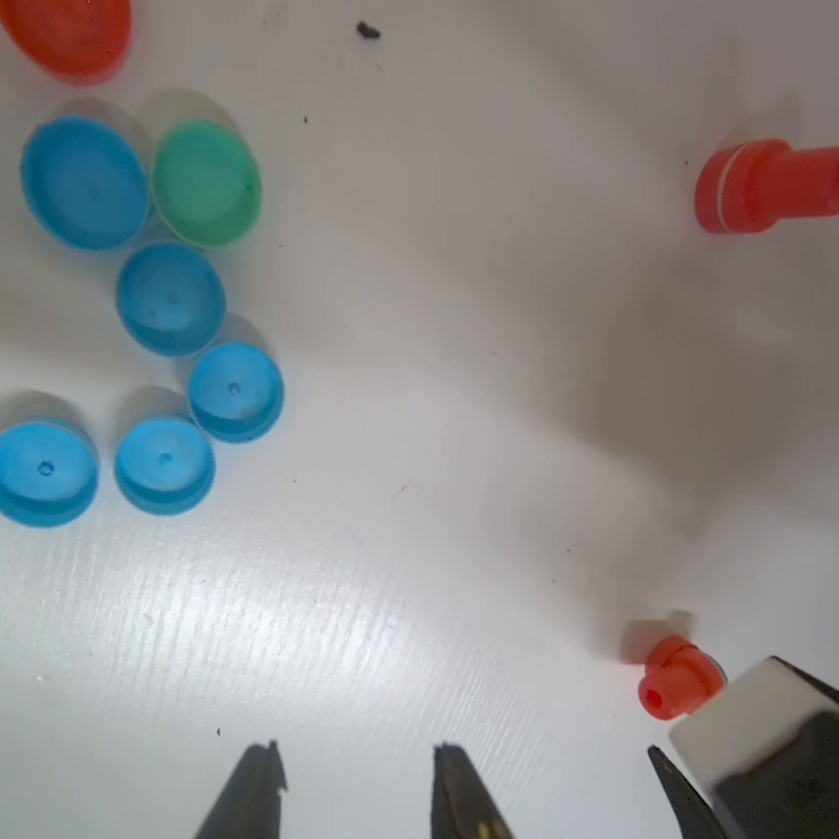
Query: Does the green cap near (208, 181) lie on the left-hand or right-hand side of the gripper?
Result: left
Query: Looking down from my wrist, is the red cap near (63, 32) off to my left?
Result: yes
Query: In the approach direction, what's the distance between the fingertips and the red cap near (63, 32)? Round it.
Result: 8cm
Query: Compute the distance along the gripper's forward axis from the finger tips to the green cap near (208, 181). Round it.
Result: 8cm
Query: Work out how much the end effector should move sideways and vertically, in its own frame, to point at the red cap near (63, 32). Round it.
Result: left by 6cm and up by 12cm
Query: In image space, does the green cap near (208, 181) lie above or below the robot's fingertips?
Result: above
